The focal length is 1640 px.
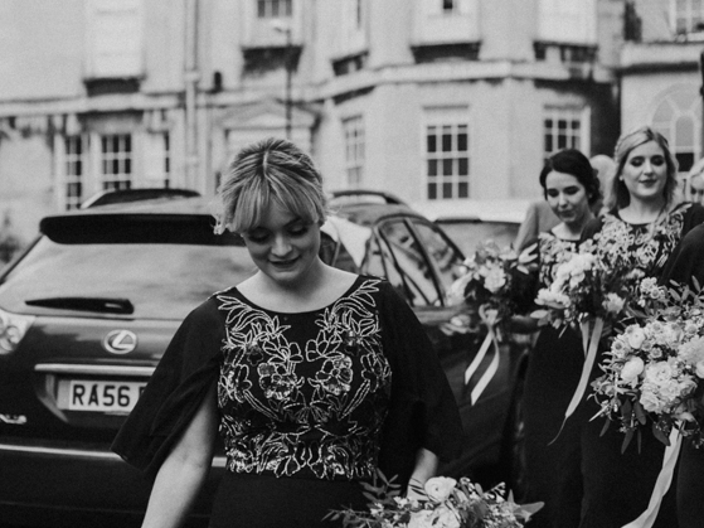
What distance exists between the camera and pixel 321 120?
35547 millimetres

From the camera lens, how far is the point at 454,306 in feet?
29.4

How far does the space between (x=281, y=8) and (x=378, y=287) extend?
32680 millimetres

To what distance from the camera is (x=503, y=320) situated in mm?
6931

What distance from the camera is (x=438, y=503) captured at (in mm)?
3430

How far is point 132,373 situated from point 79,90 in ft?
102

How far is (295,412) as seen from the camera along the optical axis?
11.9ft

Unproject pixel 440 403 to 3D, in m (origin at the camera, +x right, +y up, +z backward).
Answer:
(0.20, -0.32, -3.74)

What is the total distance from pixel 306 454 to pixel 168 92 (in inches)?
1318

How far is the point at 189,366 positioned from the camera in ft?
12.3

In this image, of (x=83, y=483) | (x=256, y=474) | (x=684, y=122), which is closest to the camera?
(x=256, y=474)

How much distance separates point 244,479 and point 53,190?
34.4 meters

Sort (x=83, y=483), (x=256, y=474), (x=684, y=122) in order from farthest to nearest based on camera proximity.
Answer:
(x=684, y=122) > (x=83, y=483) > (x=256, y=474)

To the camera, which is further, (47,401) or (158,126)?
(158,126)

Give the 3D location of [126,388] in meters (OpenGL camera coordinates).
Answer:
(-0.96, -0.53, -6.94)

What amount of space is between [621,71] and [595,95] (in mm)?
805

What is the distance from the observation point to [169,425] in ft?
12.4

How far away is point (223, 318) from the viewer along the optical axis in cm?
374

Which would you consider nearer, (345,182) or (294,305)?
(294,305)

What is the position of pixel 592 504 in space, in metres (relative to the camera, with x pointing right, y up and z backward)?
(0.92, -0.92, -6.27)

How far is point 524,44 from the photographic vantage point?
32916mm

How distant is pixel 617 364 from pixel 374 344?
112cm

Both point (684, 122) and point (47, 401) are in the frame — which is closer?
point (47, 401)
